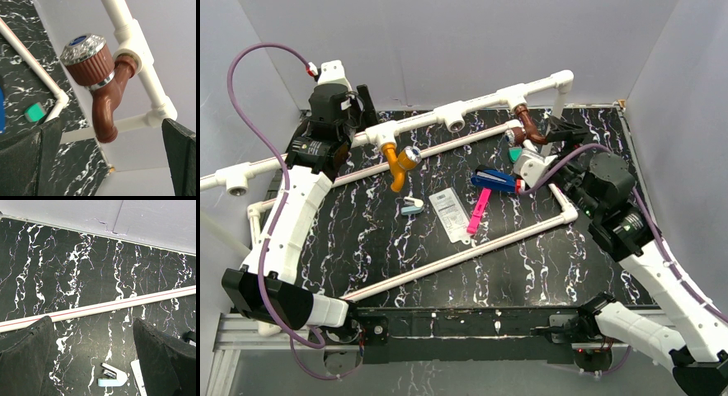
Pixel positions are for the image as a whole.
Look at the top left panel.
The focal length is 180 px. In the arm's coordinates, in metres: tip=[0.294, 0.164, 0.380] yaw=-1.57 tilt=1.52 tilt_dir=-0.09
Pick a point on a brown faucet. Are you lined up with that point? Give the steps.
Brown faucet: at (104, 87)
Where the gripper would land if lowered straight down: (106, 122)
Gap right in the picture ≈ -0.015 m
Gap up in the picture ≈ 0.024 m
Picture right, in the arm's axes = (cos(yaw), sin(yaw)) = (cos(-1.57), sin(-1.57)) = (0.001, -1.000)
Picture up, in the arm's axes = (-sin(yaw), cos(yaw)) = (1.000, 0.001)
Move = gap right * picture right + gap up * picture up = -0.015 * (0.001, -1.000) + 0.024 * (1.000, 0.001) = (0.024, 0.015) m
Target = tip + move = (0.294, 0.164) + (0.024, 0.015) = (0.318, 0.179) m
Length of the move = sqrt(0.024^2 + 0.015^2) = 0.028 m
Lined up (within 0.02 m)? 0.028 >= 0.02, so no
